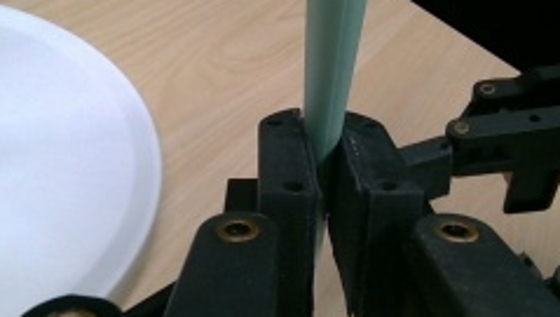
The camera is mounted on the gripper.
> Guess how far the spot at pixel (x=36, y=273) is from the lens.
0.195 m
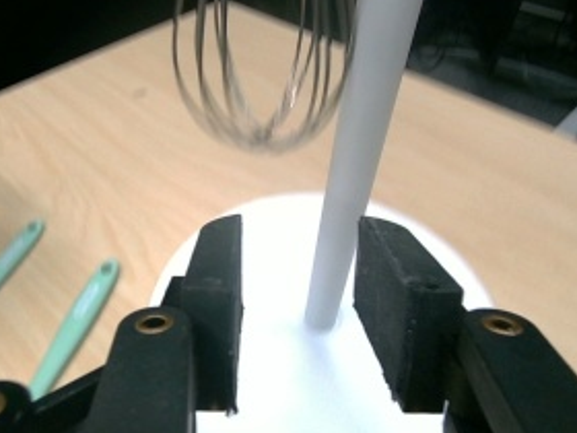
> Guess how far the spot at pixel (x=474, y=147) is from the lens.
0.405 m
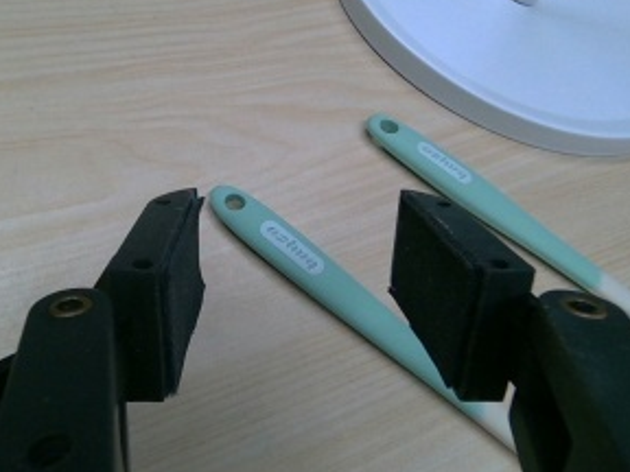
> Guess how far the spot at pixel (x=5, y=333) is from the lens.
0.123 m
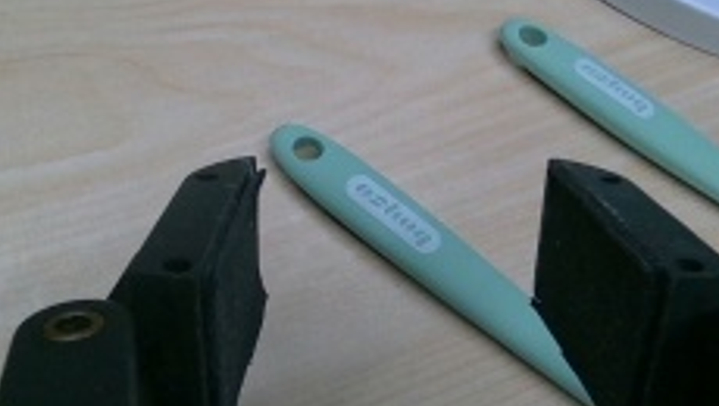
> Guess how far the spot at pixel (x=504, y=120) is from the lens.
0.180 m
